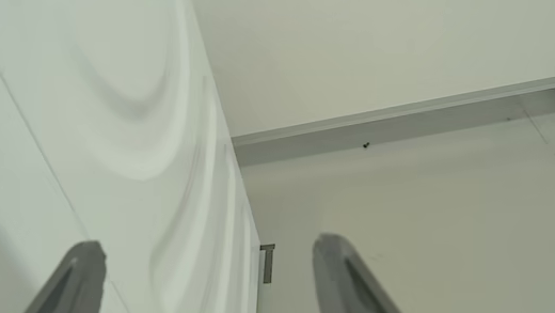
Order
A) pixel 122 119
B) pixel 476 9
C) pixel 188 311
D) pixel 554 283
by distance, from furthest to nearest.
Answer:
pixel 476 9, pixel 554 283, pixel 188 311, pixel 122 119

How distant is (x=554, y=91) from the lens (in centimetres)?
96.6

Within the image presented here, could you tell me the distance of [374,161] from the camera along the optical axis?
90.7cm

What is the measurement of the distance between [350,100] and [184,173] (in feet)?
1.567

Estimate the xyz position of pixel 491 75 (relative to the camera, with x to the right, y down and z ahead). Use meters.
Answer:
(0.324, -0.124, 0.864)

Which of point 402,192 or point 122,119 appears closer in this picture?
point 122,119

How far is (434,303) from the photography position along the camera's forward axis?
2.143ft

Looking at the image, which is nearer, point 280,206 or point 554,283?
point 554,283

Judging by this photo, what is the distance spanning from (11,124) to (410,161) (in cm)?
74.5

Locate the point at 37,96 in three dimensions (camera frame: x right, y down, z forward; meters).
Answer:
(-0.115, -0.029, 0.244)

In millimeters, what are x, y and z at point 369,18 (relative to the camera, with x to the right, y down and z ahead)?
(131, -201, 803)

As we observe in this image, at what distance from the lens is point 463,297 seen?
0.654 m

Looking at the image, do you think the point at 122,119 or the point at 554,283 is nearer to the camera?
the point at 122,119

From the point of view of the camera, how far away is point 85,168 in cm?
28.0

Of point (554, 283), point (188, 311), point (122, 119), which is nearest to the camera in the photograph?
point (122, 119)

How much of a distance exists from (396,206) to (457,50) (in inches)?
9.90

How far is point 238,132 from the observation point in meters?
0.895

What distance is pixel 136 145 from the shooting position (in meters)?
0.354

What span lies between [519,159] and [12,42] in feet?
2.559

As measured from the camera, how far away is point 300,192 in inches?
34.58

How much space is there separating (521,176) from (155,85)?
0.605 metres

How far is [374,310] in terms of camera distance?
98mm

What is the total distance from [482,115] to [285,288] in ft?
1.578
